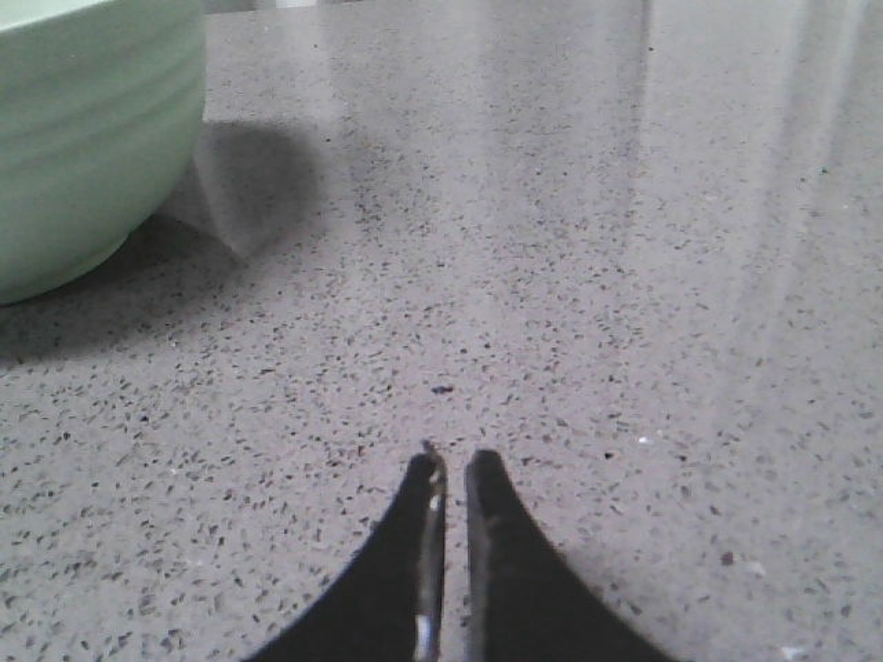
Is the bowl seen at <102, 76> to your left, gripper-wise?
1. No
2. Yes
2. Yes
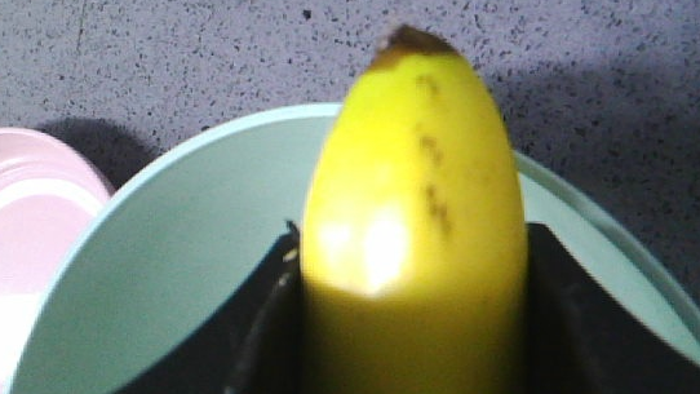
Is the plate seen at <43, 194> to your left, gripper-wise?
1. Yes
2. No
1. Yes
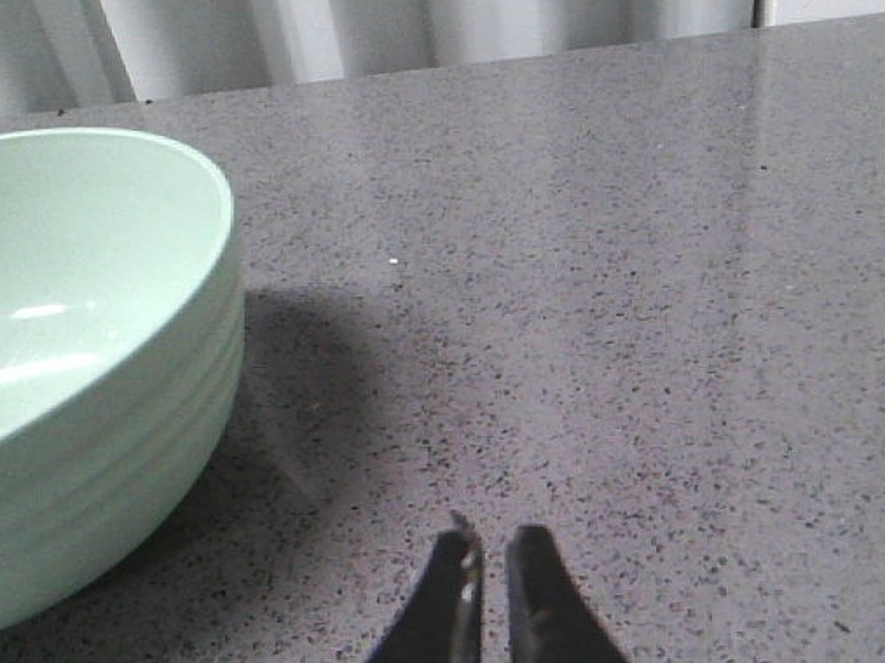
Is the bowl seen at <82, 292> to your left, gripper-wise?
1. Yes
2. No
1. Yes
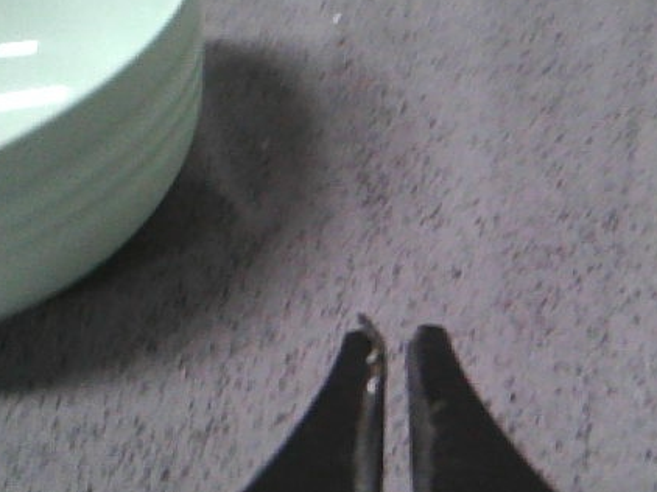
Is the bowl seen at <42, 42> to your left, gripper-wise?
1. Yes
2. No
1. Yes
